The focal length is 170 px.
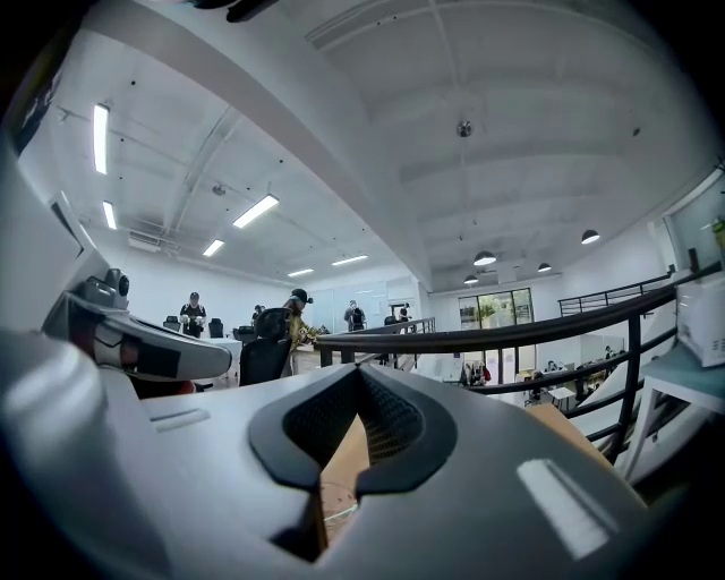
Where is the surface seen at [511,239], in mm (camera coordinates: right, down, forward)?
(5467, -1665, 5021)

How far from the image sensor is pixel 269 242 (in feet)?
17.025

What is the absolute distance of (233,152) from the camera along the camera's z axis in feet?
6.474

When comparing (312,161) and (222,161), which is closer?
(312,161)

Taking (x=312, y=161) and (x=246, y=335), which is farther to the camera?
(x=246, y=335)

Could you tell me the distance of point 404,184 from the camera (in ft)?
10.465

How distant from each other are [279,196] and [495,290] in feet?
24.880

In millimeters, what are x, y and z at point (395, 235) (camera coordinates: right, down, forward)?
(456, -681, 2266)

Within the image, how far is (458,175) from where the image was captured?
9.321ft

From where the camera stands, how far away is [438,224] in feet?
15.167

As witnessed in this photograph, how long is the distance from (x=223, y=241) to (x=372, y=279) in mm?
4524

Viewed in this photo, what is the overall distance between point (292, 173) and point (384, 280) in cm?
412.6

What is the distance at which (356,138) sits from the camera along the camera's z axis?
139.1 centimetres

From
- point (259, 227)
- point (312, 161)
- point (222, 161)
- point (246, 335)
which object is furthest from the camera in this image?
point (259, 227)

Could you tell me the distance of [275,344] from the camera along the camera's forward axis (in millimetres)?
948

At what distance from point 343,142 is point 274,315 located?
4.645 ft

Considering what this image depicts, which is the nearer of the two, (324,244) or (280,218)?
(280,218)

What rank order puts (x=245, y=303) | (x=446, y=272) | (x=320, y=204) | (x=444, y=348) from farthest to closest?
(x=446, y=272) > (x=245, y=303) > (x=320, y=204) > (x=444, y=348)

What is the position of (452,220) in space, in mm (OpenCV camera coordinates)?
(2552, -1832, 4370)

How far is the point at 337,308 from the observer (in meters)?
5.918

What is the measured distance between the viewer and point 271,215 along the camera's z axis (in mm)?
3871

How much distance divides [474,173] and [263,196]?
4.426 m

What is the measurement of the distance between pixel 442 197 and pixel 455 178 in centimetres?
62.3
